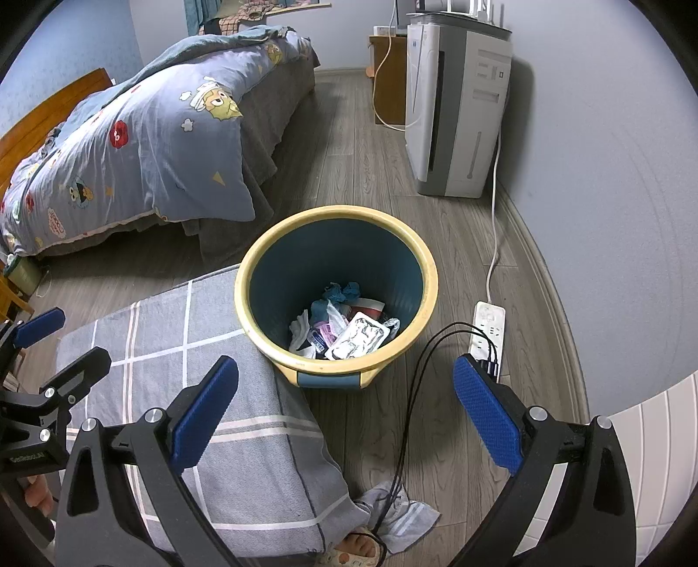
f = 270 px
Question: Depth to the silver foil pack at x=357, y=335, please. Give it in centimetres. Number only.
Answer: 42.4

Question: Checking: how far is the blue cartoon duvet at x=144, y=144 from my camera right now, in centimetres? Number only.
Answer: 41.3

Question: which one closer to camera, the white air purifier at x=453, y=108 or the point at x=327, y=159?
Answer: white air purifier at x=453, y=108

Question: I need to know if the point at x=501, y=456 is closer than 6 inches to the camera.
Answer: yes

